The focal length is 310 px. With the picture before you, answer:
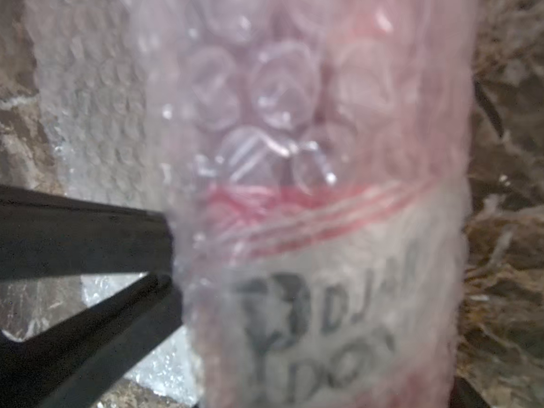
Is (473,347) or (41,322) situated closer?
(473,347)

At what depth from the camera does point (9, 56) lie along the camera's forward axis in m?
0.182

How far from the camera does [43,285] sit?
0.215 metres

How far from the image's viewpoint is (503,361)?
0.079 metres

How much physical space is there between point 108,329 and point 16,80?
0.146 metres

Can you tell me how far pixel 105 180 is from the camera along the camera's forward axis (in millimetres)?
163

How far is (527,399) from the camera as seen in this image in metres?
0.077

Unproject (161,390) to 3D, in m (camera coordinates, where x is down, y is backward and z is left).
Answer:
(0.090, -0.175, 0.055)

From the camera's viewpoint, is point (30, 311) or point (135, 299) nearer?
point (135, 299)

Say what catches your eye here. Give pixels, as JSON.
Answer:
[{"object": "wine bottle", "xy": [329, 231]}, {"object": "label", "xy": [329, 336]}]

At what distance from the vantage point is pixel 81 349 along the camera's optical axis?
91 millimetres

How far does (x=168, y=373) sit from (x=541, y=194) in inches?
6.85

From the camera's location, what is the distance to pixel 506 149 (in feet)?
0.233

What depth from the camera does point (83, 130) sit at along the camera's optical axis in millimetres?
164

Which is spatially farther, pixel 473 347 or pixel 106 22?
pixel 106 22

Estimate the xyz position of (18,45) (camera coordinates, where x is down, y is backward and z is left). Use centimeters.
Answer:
(-6.7, -17.6, 11.2)

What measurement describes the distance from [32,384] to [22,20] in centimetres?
15.1

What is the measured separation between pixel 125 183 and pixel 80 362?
3.28 inches
